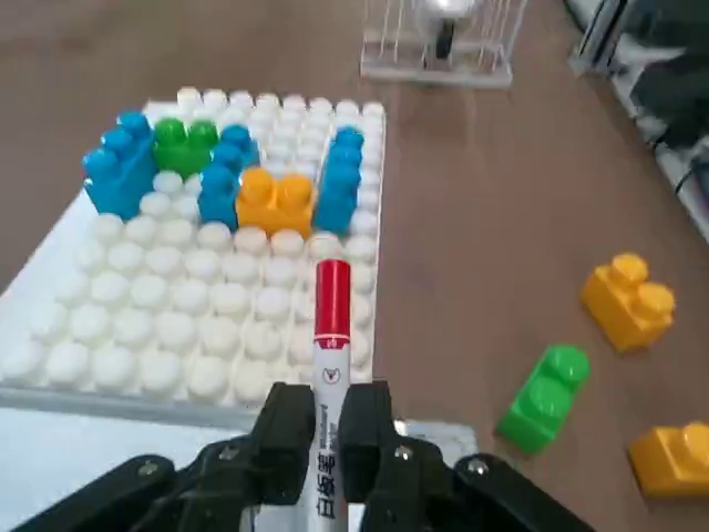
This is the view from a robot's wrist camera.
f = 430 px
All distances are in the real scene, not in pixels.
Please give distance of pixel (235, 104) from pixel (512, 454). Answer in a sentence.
In the real scene, pixel (235, 104) and pixel (512, 454) are separated by 45.8 cm, point to point.
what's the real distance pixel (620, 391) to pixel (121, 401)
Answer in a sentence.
The straight-line distance between pixel (620, 391) and pixel (121, 401) is 36.3 cm.
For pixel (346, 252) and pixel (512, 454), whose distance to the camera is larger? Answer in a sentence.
Comparing pixel (512, 454) and pixel (346, 252), the more distant object is pixel (346, 252).
